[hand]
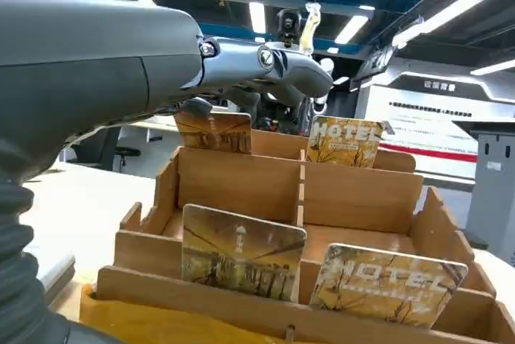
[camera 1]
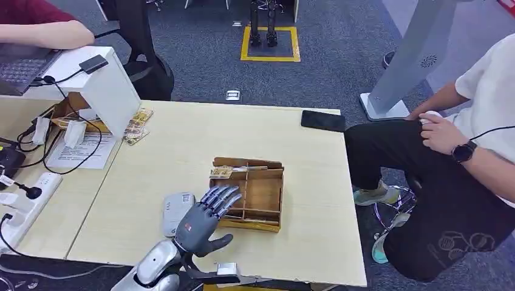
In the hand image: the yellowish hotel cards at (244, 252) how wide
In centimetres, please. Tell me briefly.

About 5.1 cm, judging by the image.

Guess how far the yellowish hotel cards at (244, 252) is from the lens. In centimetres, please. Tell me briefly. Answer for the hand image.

13.4 cm.

